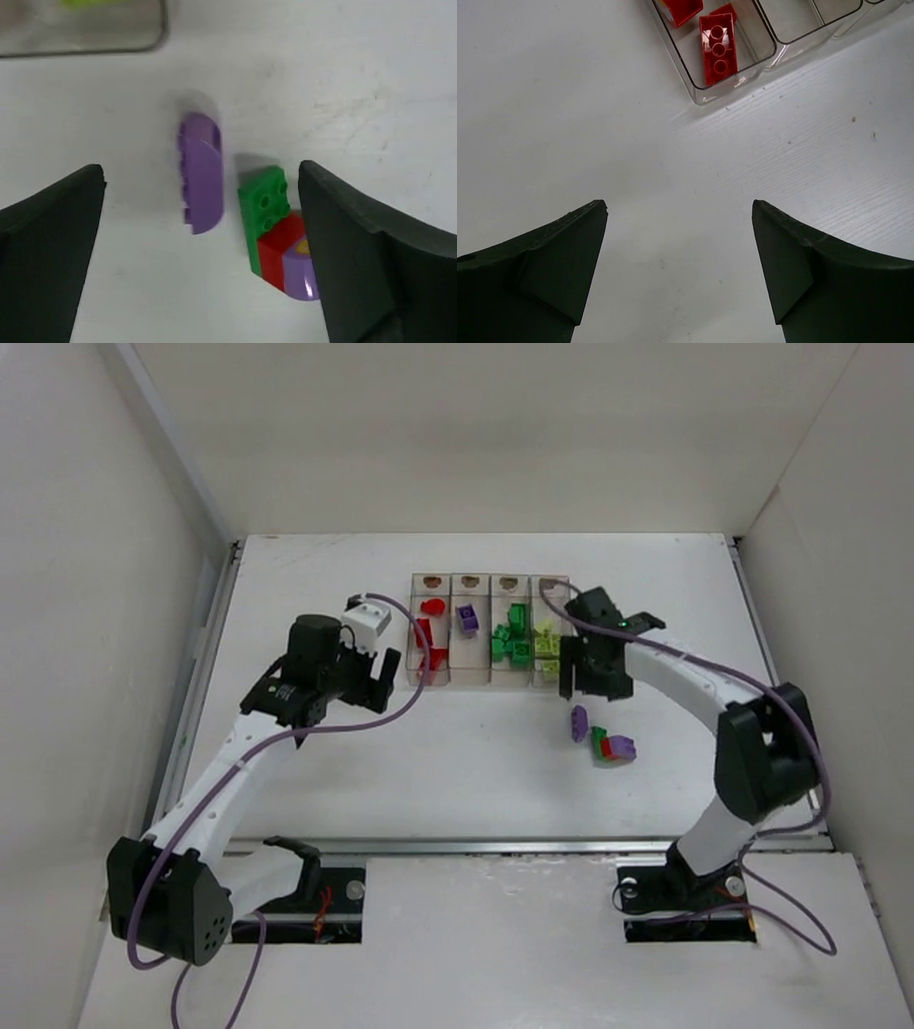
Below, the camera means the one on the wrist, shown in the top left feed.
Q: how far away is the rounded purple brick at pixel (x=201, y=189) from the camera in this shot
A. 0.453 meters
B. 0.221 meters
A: B
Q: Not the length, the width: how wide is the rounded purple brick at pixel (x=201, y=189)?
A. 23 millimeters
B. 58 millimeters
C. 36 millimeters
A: A
